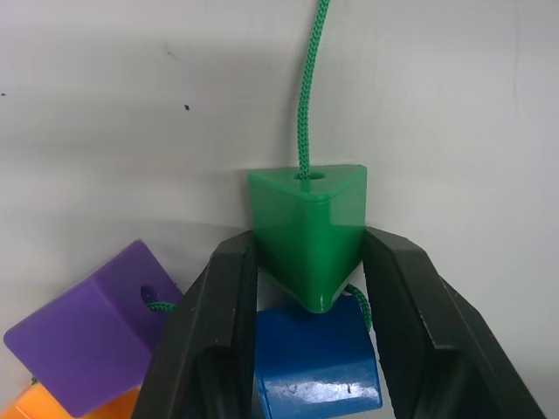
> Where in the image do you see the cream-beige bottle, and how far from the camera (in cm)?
I can't find the cream-beige bottle in this picture.
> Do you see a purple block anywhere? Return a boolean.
True
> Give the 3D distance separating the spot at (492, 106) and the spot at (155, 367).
Roughly 11.0 cm.
